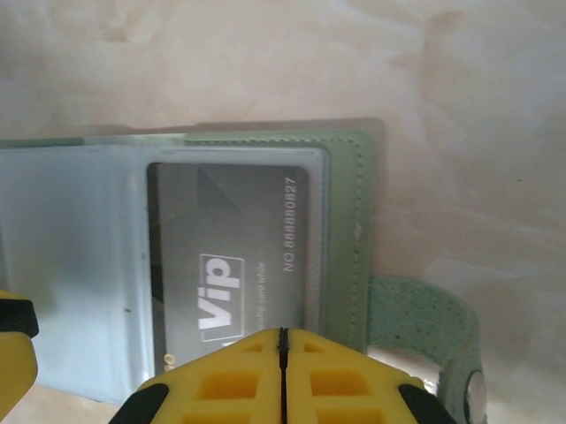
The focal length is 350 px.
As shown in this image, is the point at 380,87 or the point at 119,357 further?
the point at 119,357

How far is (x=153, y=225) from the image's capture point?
116 millimetres

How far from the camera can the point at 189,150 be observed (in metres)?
0.11

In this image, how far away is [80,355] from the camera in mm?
136

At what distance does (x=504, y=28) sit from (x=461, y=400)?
0.09m

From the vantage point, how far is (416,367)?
0.327 ft

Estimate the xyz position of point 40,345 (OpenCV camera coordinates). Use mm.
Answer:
(-100, 54, 142)

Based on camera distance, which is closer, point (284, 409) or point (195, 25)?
point (284, 409)

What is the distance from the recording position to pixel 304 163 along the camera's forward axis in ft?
0.32

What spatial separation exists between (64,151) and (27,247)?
4.4 cm

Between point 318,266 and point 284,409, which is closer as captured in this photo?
point 284,409

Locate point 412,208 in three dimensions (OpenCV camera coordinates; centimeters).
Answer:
(3.5, -0.2, 9.5)

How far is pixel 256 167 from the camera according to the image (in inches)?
4.02

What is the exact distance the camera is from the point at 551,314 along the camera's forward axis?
8.7 cm

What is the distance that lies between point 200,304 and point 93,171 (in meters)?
0.06

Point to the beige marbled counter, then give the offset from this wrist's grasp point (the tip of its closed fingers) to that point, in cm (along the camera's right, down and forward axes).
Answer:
(459, 97), offset (4.4, -6.5, -0.6)

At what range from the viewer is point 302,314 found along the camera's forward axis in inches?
4.08

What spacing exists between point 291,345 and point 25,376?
0.253 feet
